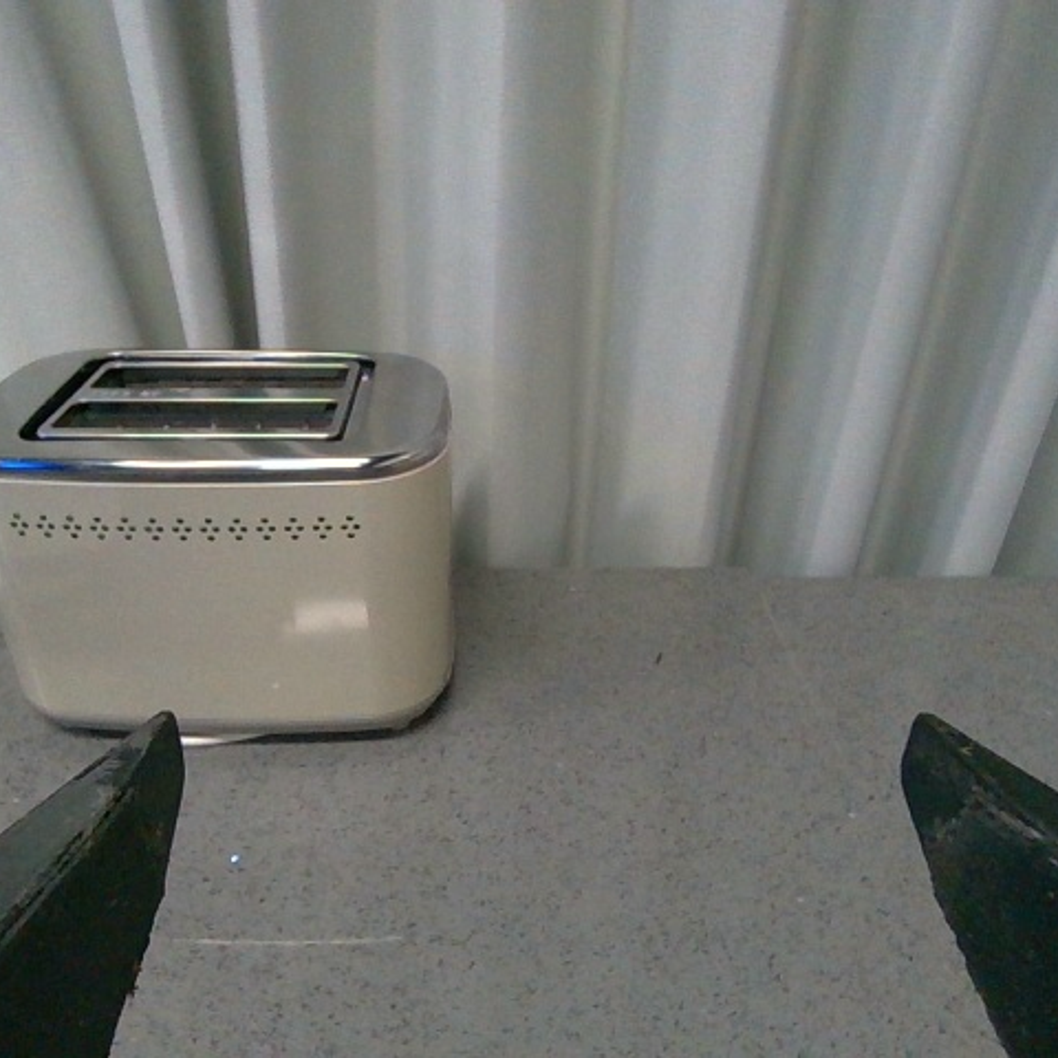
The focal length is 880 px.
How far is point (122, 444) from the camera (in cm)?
41.3
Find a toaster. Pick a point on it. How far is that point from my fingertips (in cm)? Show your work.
Where the fingertips would meet: at (522, 737), depth ~ 10.0 cm
Toaster: at (214, 530), depth ~ 41.6 cm
Ahead = object depth - fingertip depth = 41.6 - 10.0 = 31.6 cm
Right of the fingertips ~ -12.1 cm
Down from the fingertips ~ -2.7 cm
Straight-line distance = sqrt(ahead**2 + right**2 + down**2) = sqrt(31.6**2 + (-12.1)**2 + (-2.7)**2) = 33.9 cm
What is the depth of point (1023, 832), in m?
0.080
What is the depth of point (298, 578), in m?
0.430
